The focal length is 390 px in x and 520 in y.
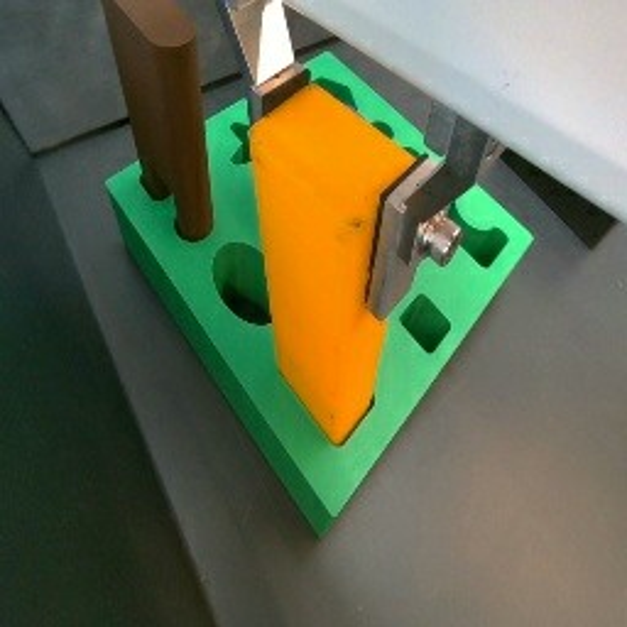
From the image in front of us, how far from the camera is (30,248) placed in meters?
0.24

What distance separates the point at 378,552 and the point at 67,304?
23.1cm

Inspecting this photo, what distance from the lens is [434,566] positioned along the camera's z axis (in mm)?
236

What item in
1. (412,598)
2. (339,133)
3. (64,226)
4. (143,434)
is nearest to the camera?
(339,133)

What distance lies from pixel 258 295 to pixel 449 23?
0.24 m

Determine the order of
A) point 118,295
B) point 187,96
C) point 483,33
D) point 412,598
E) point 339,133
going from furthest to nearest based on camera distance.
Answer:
point 118,295 > point 412,598 > point 187,96 > point 339,133 > point 483,33

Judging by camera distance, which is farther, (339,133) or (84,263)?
(84,263)

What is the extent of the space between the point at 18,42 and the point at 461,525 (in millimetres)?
443

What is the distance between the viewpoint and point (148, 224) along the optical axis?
0.26 m

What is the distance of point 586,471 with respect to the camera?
0.27 meters

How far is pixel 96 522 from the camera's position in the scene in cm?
16.3

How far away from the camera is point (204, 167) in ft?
0.74

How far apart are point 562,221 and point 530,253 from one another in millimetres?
60

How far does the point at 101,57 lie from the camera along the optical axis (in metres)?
0.35

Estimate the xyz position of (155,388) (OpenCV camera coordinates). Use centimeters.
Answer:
(-10.3, 3.7, 26.3)

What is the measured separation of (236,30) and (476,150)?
7.6 cm

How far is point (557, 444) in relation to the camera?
0.28 meters

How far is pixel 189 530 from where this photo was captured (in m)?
0.23

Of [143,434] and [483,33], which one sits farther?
[143,434]

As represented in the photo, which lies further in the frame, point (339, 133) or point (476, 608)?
point (476, 608)

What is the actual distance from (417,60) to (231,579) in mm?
219

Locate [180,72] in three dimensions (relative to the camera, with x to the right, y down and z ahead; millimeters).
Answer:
(-60, -87, 181)

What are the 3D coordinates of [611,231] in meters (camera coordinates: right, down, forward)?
(0.309, -0.065, 0.385)
